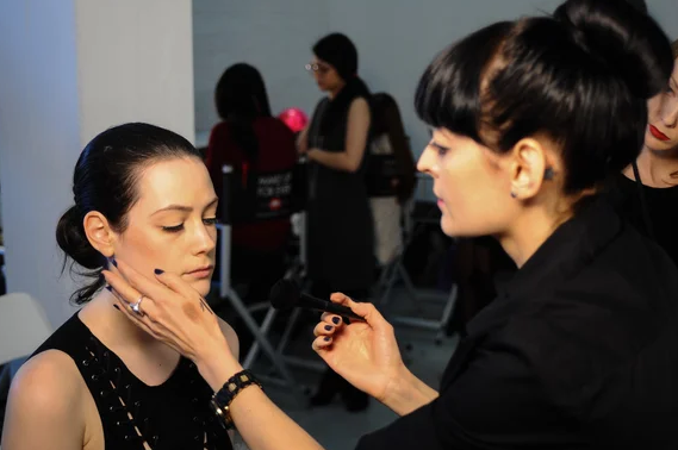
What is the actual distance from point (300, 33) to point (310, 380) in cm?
239

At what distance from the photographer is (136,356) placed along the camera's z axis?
54.3 inches

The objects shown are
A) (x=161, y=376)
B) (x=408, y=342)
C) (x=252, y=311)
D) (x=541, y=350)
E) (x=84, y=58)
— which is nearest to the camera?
(x=541, y=350)

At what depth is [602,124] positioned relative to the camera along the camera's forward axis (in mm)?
863

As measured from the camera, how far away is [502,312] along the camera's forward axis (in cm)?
87

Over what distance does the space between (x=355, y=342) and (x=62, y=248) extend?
52cm

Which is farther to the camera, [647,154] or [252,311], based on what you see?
[252,311]

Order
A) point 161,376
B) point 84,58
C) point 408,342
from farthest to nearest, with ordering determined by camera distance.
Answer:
1. point 408,342
2. point 84,58
3. point 161,376

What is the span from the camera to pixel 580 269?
882mm

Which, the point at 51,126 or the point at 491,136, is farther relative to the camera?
the point at 51,126

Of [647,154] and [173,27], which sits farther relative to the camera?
[173,27]

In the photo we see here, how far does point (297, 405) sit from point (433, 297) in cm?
165

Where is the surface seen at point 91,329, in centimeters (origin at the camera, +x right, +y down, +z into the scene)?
(-37, 15, 136)

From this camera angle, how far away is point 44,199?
203 centimetres

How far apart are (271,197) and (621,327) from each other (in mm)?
2325

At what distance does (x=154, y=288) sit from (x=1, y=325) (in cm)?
79

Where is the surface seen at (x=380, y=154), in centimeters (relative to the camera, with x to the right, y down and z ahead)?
(17, -28, 362)

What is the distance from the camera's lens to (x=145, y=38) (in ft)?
6.54

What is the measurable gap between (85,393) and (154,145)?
0.38m

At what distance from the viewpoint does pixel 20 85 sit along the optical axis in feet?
6.60

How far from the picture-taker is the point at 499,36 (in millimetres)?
900

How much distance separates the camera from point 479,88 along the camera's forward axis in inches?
34.8

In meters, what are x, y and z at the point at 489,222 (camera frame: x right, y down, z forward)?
(0.15, 0.00, 0.93)
